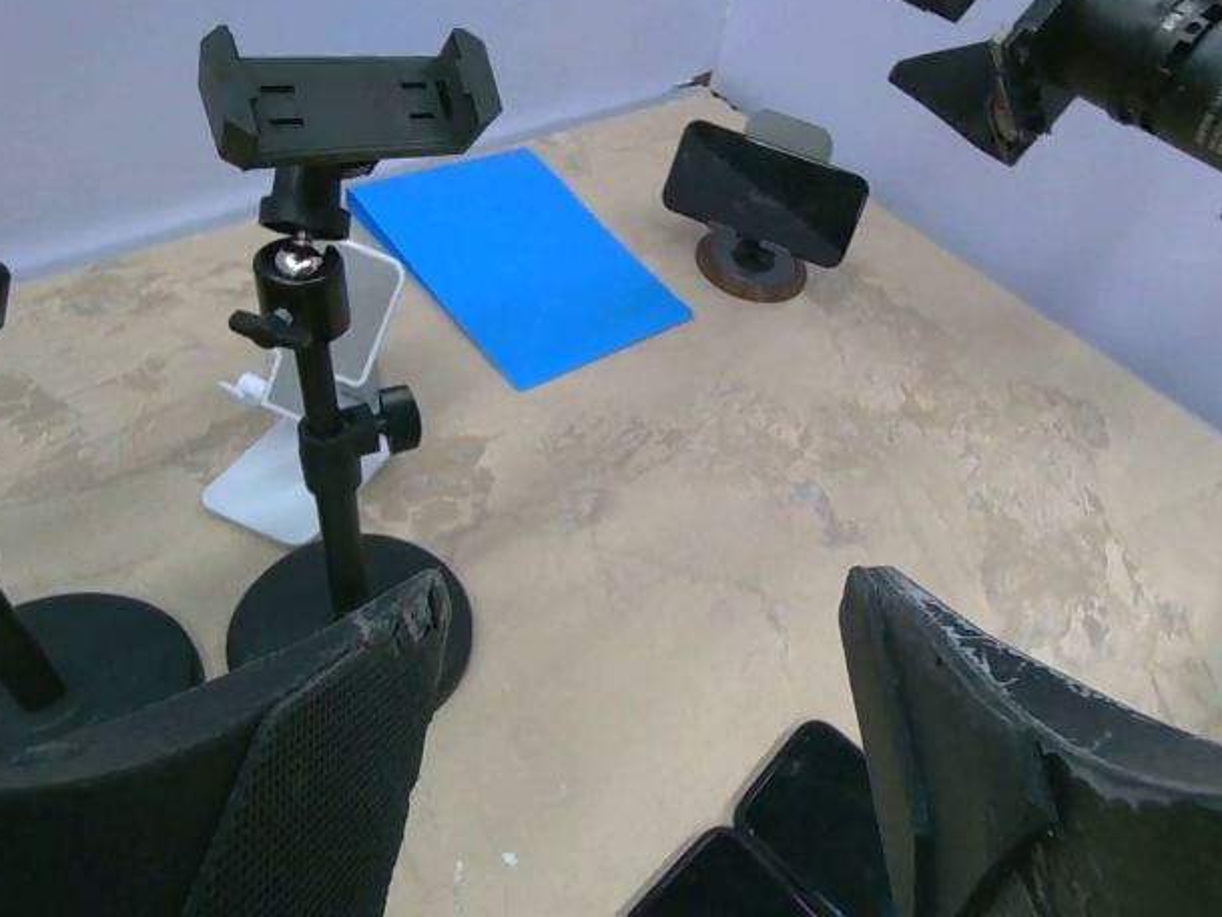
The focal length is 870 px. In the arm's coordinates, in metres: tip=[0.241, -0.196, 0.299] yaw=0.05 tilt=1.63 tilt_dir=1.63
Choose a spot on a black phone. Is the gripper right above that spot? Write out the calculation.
Black phone: at (721, 877)
Going straight down, the gripper lands: below the image
Error right in the image ≈ 0.069 m
Error up in the image ≈ 0.051 m
Image right, in the arm's axes = (cos(yaw), sin(yaw)) = (cos(0.05), sin(0.05)) = (0.999, 0.050)
Image up, in the arm's axes = (-sin(yaw), cos(yaw)) = (-0.050, 0.999)
Move = error right × image right + error up × image up = 0.069 × (0.999, 0.050) + 0.051 × (-0.050, 0.999) = (0.066, 0.054) m
Goal = tip + move = (0.241, -0.196) + (0.066, 0.054) = (0.307, -0.142) m
Length of the move = √(0.066² + 0.054²) = 0.085 m
Lined up (within 0.02 m)? 0.085 ≥ 0.02, so no
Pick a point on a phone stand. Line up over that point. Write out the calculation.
Phone stand: at (59, 665)
Going straight down, the gripper lands: below the image
Error right in the image ≈ -0.228 m
Error up in the image ≈ 0.110 m
Image right, in the arm's axes = (cos(yaw), sin(yaw)) = (cos(0.05), sin(0.05)) = (0.999, 0.050)
Image up, in the arm's axes = (-sin(yaw), cos(yaw)) = (-0.050, 0.999)
Move = error right × image right + error up × image up = -0.228 × (0.999, 0.050) + 0.110 × (-0.050, 0.999) = (-0.233, 0.098) m
Goal = tip + move = (0.241, -0.196) + (-0.233, 0.098) = (0.008, -0.098) m
Length of the move = √((-0.233)² + 0.098²) = 0.253 m
Already lined up (within 0.02 m)? 0.253 ≥ 0.02, so no
